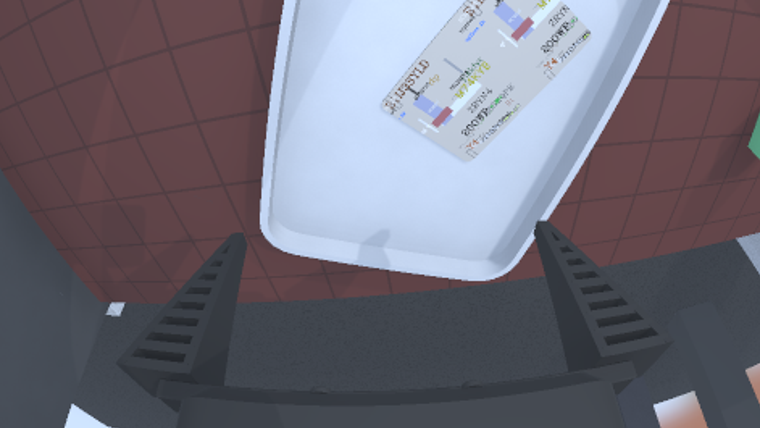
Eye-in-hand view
With a tolerance of 4 centimetres, is the gripper pointed at the tray seen at (380, 29)? Write 1 for yes and 0 for no.
0
Could you tell me how far to the left or right the card is from the fingers (centimeters)? A rough figure will do. Digits only. Use signs: + is right.
4
How far must I translate sideways so my jaws align with the point at (747, 67) (centimeters)? A rough figure will do. Digits only. Use signs: + is right.
20
The tray seen at (380, 29): how far in front of the fingers, along the direction the hand points (centimeters)? A rough figure will do. Digits only.
6
Is the gripper more to the left than the point at (688, 52) is? Write 1 for yes and 0 for no.
1
